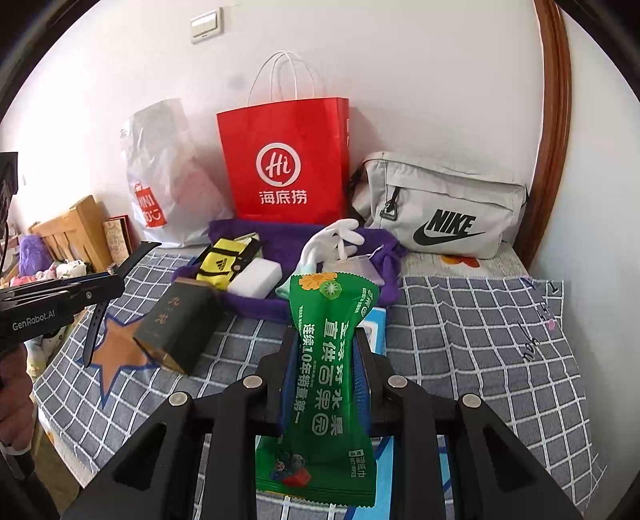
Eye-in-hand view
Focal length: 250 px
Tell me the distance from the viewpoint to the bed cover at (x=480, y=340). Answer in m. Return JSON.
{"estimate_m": 0.289}

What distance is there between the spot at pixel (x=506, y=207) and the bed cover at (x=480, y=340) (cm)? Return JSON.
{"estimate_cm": 26.9}

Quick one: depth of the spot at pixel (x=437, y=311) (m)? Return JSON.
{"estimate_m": 0.333}

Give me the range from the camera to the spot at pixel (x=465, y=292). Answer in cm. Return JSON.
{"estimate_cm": 36.3}

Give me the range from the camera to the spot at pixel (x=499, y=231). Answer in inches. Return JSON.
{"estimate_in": 15.2}

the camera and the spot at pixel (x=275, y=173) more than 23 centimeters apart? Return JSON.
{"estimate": true}

